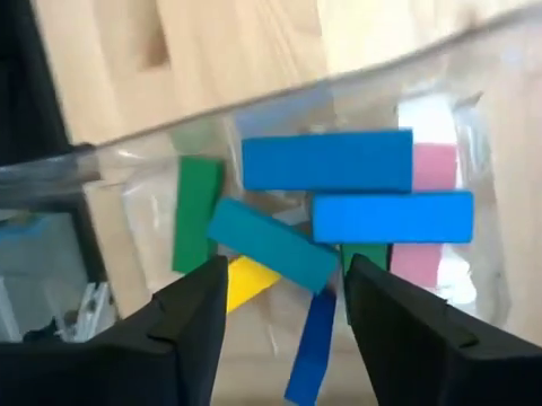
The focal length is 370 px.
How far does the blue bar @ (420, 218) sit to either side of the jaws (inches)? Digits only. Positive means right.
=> 2.8
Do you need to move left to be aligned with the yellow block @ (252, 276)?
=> yes
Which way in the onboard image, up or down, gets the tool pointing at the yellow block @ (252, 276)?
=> down
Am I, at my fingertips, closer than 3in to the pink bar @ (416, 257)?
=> no
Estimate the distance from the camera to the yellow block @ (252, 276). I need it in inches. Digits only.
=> 8.8
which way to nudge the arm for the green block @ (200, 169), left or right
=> left
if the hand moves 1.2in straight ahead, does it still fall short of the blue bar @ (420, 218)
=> yes
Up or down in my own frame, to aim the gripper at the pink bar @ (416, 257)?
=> down
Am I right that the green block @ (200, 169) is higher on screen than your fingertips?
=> yes
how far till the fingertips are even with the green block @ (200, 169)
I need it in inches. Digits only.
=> 4.8
